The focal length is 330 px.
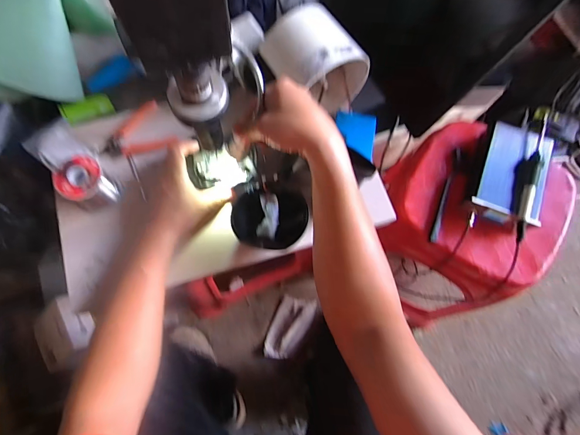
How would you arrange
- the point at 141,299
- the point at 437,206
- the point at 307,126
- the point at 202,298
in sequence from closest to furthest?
the point at 307,126
the point at 141,299
the point at 437,206
the point at 202,298

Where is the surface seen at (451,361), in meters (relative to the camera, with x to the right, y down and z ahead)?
(0.423, 0.380, 0.892)

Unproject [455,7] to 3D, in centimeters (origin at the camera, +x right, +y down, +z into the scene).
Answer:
(31.3, -40.1, 64.4)

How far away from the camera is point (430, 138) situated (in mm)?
622

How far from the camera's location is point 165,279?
1.442 ft

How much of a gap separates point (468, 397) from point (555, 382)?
221 mm

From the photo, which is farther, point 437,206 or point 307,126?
point 437,206

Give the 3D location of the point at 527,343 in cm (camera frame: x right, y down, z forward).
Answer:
(62.2, 33.2, 90.2)

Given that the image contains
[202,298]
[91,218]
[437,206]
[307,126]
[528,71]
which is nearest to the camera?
[307,126]

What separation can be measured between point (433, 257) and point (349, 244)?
0.875 feet

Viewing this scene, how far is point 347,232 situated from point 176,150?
0.836ft

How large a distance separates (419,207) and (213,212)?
13.25 inches

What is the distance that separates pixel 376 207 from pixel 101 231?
16.88 inches

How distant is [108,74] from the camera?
81.3 cm

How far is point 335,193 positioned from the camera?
35.3 cm

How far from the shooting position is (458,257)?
537 millimetres

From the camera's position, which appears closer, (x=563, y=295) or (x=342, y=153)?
(x=342, y=153)

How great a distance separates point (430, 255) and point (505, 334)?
54.2 centimetres

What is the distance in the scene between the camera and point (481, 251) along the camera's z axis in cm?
53.8

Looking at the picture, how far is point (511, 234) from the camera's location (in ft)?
1.721

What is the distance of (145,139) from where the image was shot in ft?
1.683

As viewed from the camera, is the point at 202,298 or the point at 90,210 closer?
the point at 90,210

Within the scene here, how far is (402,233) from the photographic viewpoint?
58.0cm
